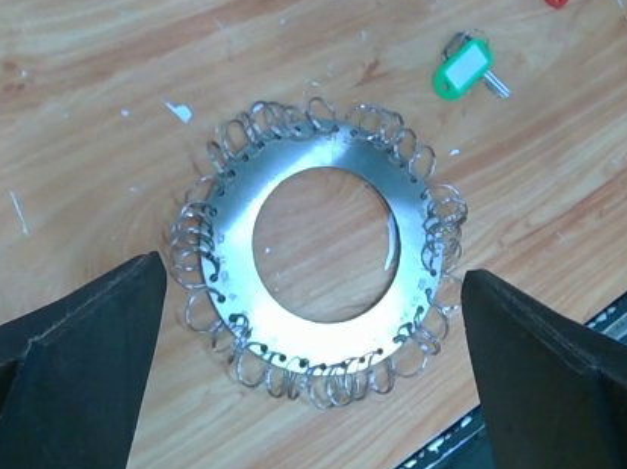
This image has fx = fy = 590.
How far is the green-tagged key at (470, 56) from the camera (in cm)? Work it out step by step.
True size ≈ 3.4 cm
Endpoints: (470, 35), (472, 86)
Apparent size = sqrt((472 - 470)^2 + (86 - 35)^2) = 51 px
Distance = focal length * true size / apparent size = 590 * 3.4 / 51 = 39.3 cm
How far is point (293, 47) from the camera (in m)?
0.340
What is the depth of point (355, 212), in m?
0.337
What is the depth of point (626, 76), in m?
0.421
